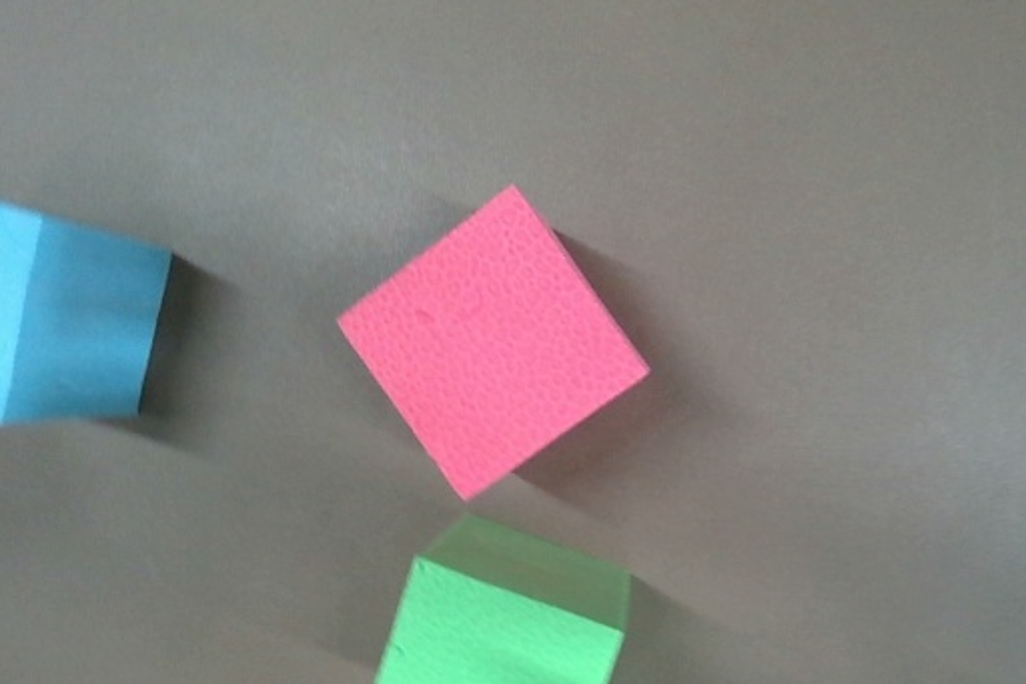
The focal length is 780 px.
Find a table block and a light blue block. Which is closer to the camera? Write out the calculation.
Table block: pixel (489, 342), depth ≈ 20.2 cm
Light blue block: pixel (45, 303), depth ≈ 22.6 cm
Comparison: 20.2 < 22.6
Closer to the camera: table block
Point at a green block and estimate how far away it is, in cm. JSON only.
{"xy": [495, 672], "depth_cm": 21.0}
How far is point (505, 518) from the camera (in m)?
0.270
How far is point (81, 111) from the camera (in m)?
0.271
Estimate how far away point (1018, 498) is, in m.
0.252
